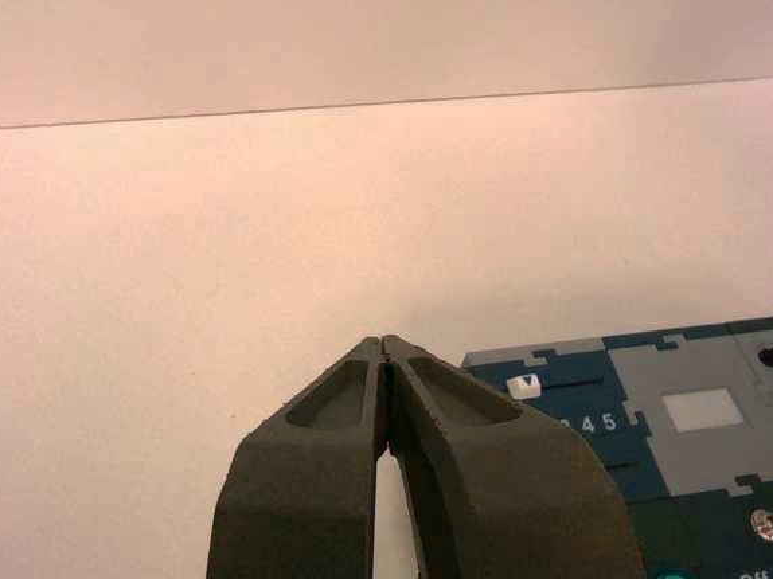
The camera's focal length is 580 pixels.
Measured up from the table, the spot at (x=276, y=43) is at 7.8cm.
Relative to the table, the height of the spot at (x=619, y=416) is 8.6cm.
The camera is 43.8cm above the table.
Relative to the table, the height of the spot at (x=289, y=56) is 6.2cm.
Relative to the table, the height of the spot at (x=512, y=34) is 7.6cm.
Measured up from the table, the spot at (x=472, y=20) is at 9.3cm.
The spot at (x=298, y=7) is 11.5cm above the table.
